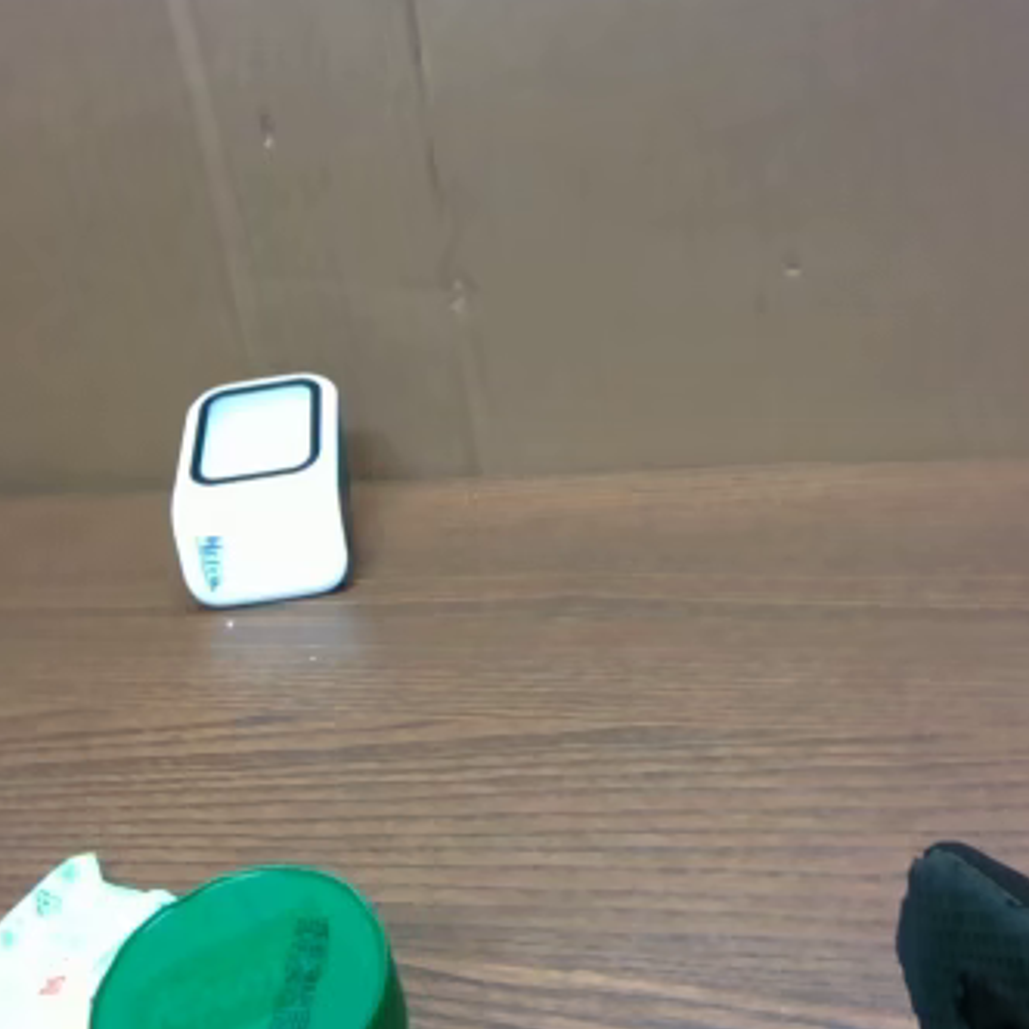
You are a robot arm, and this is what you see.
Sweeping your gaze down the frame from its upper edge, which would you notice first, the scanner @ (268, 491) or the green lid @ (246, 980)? The scanner
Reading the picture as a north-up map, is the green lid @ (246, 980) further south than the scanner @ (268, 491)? Yes
